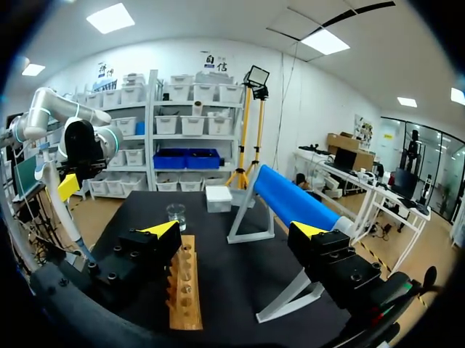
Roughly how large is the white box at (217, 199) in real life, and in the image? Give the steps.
True size ≈ 10.4 cm
Opposite edges: (206, 199), (232, 199)
Size in pixels = 232 - 206 = 26 px
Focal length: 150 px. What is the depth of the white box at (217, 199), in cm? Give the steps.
Depth = focal length * true size / size in pixels = 150 * 10.4 / 26 = 60.0 cm
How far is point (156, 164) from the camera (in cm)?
171.3
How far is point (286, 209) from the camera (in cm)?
26.0
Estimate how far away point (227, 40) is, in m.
1.889
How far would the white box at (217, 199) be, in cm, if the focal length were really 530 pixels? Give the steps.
Depth = focal length * true size / size in pixels = 530 * 10.4 / 26 = 212.0 cm
